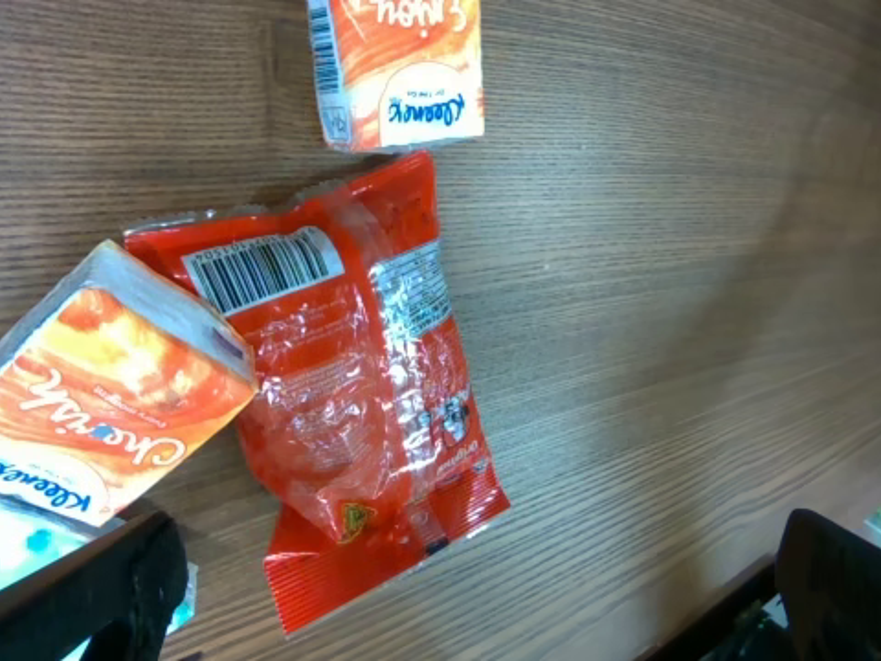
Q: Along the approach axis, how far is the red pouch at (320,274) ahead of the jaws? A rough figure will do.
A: The red pouch at (320,274): 11cm.
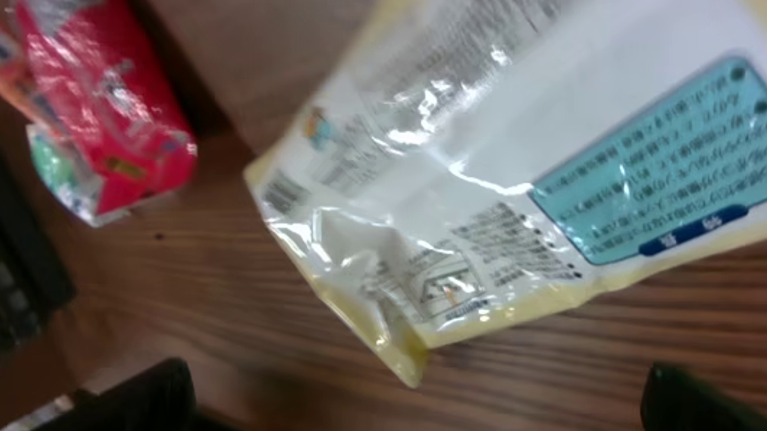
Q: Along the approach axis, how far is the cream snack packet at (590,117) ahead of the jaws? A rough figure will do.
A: The cream snack packet at (590,117): 5cm.
